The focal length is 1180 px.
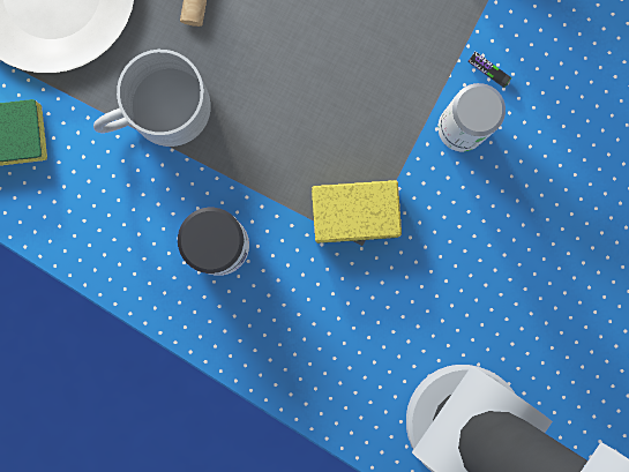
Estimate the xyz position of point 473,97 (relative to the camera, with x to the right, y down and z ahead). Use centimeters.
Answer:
(15.8, -13.7, 116.4)

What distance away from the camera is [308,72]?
129.9 centimetres

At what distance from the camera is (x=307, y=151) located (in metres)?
1.294

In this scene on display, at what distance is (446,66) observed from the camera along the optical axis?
1.300 m

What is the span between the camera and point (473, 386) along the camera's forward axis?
111.6cm

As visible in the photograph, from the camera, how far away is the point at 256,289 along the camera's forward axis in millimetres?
1287

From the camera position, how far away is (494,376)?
1.250 metres

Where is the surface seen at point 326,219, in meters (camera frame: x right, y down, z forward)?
(0.012, -0.017, 1.253)

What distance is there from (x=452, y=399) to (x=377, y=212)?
0.229 m

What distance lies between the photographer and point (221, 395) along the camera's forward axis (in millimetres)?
2082

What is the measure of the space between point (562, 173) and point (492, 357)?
0.216 metres

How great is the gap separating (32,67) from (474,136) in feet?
1.584

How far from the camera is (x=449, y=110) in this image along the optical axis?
3.906 feet

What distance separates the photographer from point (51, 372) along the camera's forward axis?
81.94 inches

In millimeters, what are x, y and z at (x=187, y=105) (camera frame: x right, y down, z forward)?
(-139, -143, 1292)
